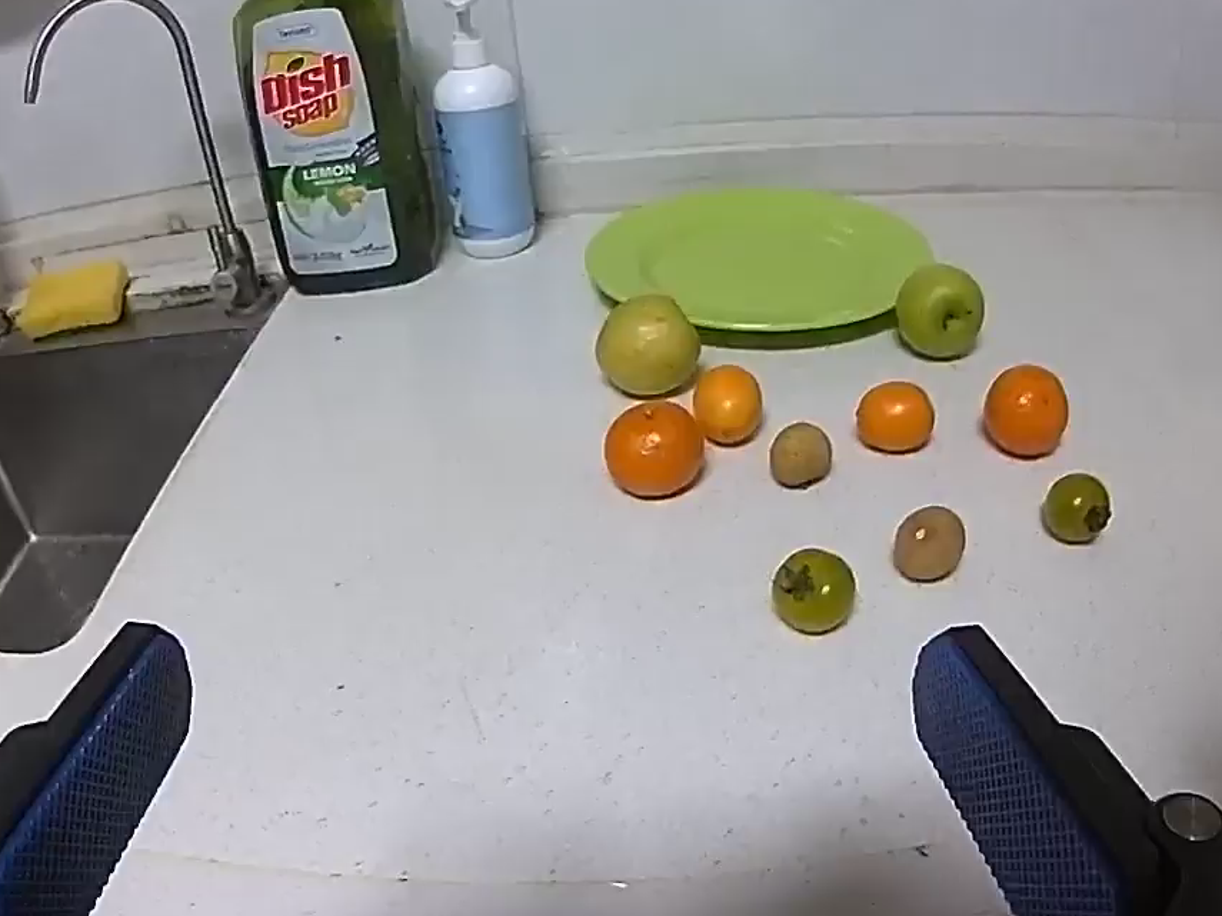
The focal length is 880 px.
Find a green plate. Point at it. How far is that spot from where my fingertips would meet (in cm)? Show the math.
Where the fingertips would meet: at (549, 610), depth ≈ 13.1 cm
Green plate: at (741, 259), depth ≈ 56.6 cm
Forward = object depth − fingertip depth = 56.6 − 13.1 = 43.5 cm
Right of the fingertips ≈ 12.6 cm
Down from the fingertips ≈ -11.6 cm
Straight-line distance = √(forward² + right² + down²) = √(43.5² + 12.6² + (-11.6)²) = 46.8 cm
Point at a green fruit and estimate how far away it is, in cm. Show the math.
Location: (645, 349)
Edge pixels: (616, 305), (676, 391)
Size in the image = √((676 − 616)² + (391 − 305)²) = 105 px
Real size ≈ 5.1 cm
Distance from the camera = focal length × real size / size in the image = 880 × 5.1 / 105 = 42.7 cm
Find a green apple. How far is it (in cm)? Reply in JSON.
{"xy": [938, 305], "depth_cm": 42.3}
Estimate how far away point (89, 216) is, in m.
0.70
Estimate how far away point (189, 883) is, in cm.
22.7
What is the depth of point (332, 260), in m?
0.58
